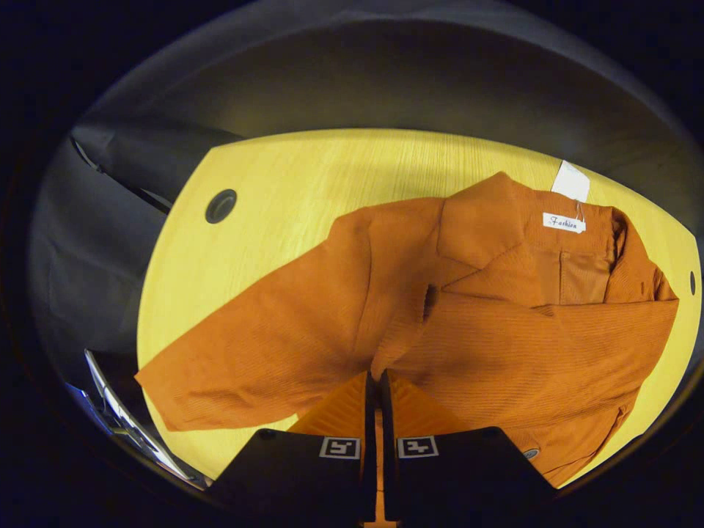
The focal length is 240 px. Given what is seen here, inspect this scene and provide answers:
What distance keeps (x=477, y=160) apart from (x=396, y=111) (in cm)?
11.1

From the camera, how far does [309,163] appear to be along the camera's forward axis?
0.846 ft

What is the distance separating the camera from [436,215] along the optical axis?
0.188 meters

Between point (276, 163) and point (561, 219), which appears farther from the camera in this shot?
point (276, 163)

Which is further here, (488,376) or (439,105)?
(439,105)

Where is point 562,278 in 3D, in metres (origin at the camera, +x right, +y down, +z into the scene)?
(0.177, 0.013, 0.141)

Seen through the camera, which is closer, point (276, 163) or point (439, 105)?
point (439, 105)

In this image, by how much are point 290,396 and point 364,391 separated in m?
0.095

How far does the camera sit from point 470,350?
0.446 feet

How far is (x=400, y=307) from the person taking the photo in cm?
16.3

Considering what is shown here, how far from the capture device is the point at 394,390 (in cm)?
11.3

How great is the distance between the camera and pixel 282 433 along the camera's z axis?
65mm

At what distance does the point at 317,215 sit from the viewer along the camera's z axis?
0.751 feet

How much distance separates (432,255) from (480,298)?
54 mm

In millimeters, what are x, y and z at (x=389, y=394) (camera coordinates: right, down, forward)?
(18, 80, 108)

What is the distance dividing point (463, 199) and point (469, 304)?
0.341ft

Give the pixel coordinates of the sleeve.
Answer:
[288, 318]

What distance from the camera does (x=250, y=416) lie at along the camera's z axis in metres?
0.168
